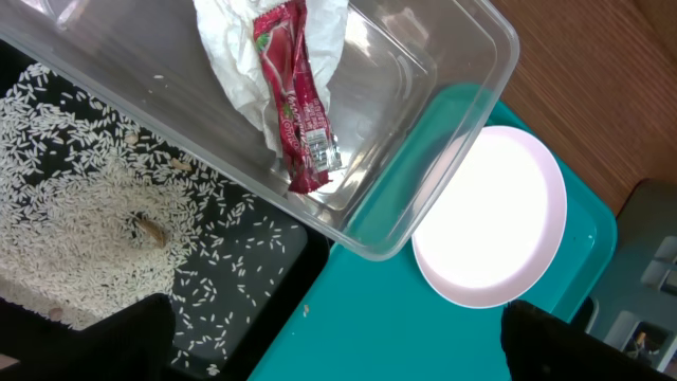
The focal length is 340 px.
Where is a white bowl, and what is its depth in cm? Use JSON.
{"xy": [488, 234], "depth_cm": 36.8}
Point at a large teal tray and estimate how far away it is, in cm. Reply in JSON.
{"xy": [382, 331], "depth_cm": 34.8}
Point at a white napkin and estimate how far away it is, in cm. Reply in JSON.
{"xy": [226, 16], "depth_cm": 23.8}
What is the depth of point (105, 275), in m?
0.270
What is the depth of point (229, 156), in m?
0.279
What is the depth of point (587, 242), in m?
0.413
